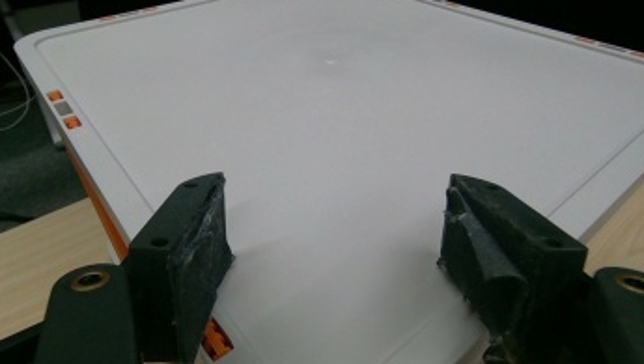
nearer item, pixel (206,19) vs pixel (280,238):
Pixel (280,238).
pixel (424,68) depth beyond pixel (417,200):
87 mm.
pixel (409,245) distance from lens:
99 mm.
